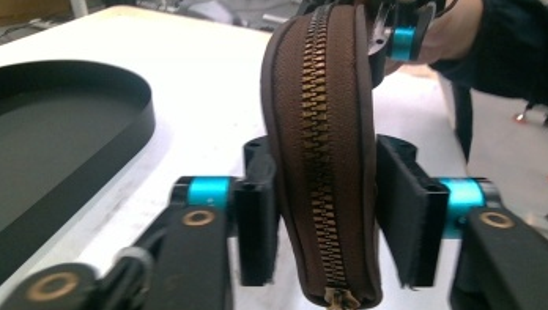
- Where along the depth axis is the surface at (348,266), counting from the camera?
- 94mm
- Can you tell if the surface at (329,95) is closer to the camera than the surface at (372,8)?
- yes
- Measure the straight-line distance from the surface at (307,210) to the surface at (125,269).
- 46mm
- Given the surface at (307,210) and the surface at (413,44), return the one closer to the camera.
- the surface at (307,210)
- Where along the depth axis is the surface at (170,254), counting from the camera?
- 64mm
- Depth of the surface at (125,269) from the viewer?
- 66mm
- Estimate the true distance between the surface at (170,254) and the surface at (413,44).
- 161mm
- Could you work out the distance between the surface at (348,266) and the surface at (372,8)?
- 163mm
